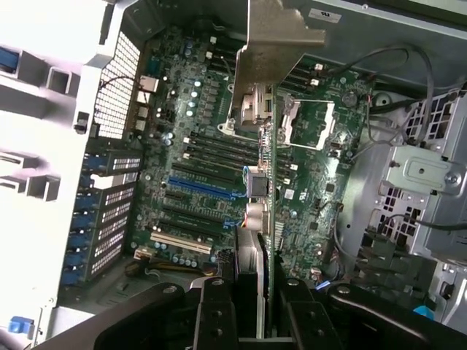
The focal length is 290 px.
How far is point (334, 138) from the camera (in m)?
0.394
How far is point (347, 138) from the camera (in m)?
0.396
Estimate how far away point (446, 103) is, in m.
0.333
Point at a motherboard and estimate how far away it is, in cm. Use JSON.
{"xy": [190, 200], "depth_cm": 40.5}
